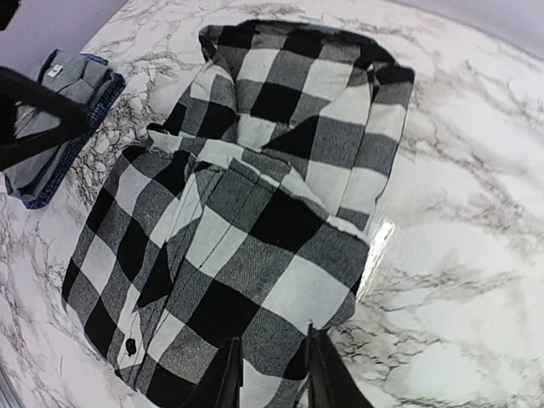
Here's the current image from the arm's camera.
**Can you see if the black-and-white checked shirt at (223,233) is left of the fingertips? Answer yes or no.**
Yes

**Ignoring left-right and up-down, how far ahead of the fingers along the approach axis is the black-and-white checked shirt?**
4.1in

